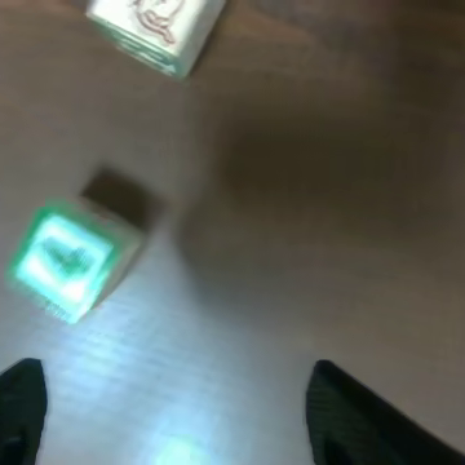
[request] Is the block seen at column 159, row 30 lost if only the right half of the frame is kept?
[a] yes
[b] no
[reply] a
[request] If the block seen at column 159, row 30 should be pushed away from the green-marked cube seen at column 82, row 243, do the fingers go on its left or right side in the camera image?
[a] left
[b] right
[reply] a
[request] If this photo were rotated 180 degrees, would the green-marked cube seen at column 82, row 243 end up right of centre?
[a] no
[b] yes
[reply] b
